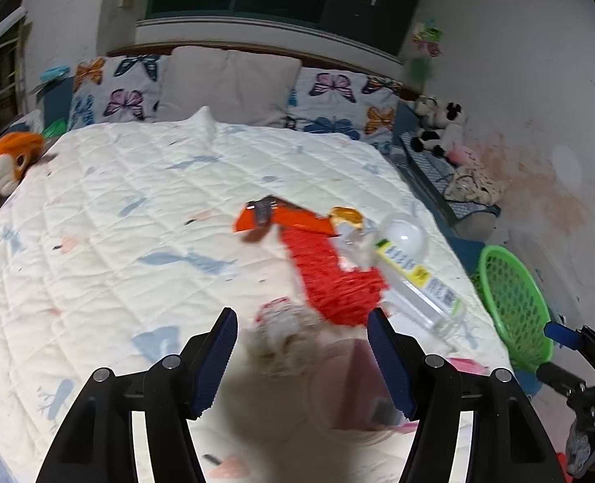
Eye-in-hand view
**Question:** How far is the orange wrapper near (280, 219) from me, looking through this camera?
A. 44.1 cm B. 81.0 cm C. 13.1 cm D. 24.1 cm
**Answer:** D.

**Question:** What's the camera's distance to the crumpled tissue near (285, 339)?
A. 16.2 cm B. 35.6 cm C. 3.4 cm D. 7.4 cm
**Answer:** A.

**Question:** Which of these two is further from the camera: the yellow label near (420, 274), the pink package near (355, 392)?
A. the yellow label B. the pink package
**Answer:** A.

**Question:** How far is the basket near (512, 301) from where the picture was taken?
A. 23.0 cm B. 41.7 cm
**Answer:** B.

**Question:** what is distance of the white quilted bed near (114, 235) to the camera
A. 6.0 cm B. 11.9 cm C. 23.9 cm
**Answer:** C.

**Question:** Any idea how far the pink package near (355, 392) is from the yellow label near (420, 274)?
A. 6.7 cm B. 1.8 cm C. 12.8 cm D. 3.5 cm
**Answer:** C.

